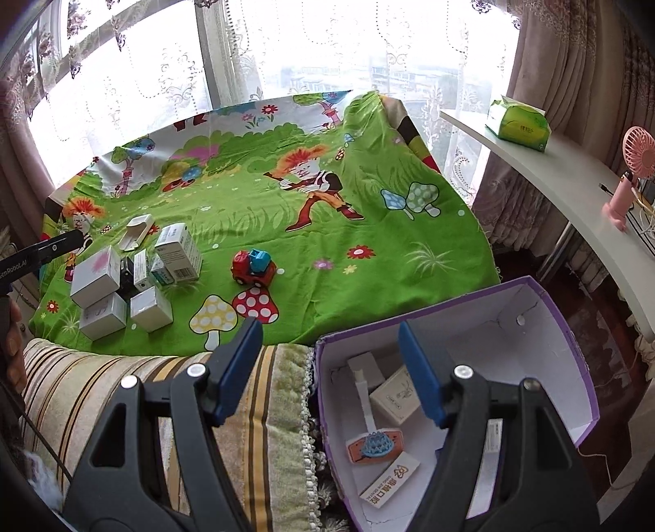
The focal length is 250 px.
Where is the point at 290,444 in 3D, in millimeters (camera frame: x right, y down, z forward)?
(-28, 131, 135)

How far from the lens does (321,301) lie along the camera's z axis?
0.278 metres

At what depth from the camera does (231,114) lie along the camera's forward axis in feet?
1.878

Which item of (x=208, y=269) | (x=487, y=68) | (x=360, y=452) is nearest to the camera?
(x=360, y=452)

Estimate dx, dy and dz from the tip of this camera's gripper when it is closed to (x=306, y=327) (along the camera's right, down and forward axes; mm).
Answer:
(-27, 40, 129)

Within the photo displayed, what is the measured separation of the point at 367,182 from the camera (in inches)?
15.28

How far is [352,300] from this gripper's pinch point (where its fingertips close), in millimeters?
137

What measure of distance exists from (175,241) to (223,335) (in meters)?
0.128

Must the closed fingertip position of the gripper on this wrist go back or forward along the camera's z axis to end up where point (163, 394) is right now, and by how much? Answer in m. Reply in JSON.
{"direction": "back", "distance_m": 0.070}

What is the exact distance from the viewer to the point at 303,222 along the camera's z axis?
14.86 inches

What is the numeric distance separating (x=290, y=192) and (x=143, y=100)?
0.553 metres

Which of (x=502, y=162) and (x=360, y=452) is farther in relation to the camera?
(x=502, y=162)

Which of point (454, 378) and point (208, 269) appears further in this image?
point (208, 269)

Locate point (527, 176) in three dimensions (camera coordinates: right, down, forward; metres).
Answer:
(0.333, -0.133, 0.319)

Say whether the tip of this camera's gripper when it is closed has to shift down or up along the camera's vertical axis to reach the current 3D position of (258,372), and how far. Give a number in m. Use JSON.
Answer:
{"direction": "down", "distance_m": 0.057}

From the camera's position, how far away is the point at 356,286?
27.9 cm

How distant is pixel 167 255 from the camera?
10.79 inches

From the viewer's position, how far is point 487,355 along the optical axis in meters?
0.309

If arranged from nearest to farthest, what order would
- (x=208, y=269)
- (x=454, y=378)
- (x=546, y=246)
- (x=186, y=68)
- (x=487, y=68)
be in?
(x=454, y=378)
(x=208, y=269)
(x=186, y=68)
(x=487, y=68)
(x=546, y=246)

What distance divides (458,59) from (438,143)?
29.7 centimetres

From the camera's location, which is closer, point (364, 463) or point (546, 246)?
point (364, 463)

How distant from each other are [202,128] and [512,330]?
827mm

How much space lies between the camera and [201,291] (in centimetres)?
29.8

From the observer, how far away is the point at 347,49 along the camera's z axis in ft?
1.712

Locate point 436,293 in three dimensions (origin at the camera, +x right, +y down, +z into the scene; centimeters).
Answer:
(12.0, 4.5, 27.1)

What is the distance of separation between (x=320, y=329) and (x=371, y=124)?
39.2cm

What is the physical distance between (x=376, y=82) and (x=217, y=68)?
1.479 feet
